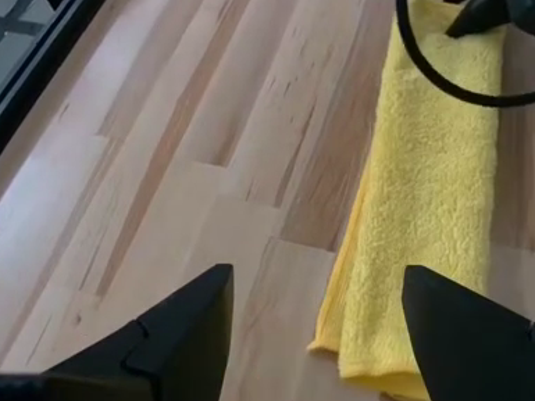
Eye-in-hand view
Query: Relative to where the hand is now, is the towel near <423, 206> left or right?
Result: right
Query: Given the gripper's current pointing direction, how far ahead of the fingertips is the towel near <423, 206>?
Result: 16.6 cm
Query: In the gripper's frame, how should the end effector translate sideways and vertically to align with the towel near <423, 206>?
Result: 7.5 cm right, 3.8 cm down
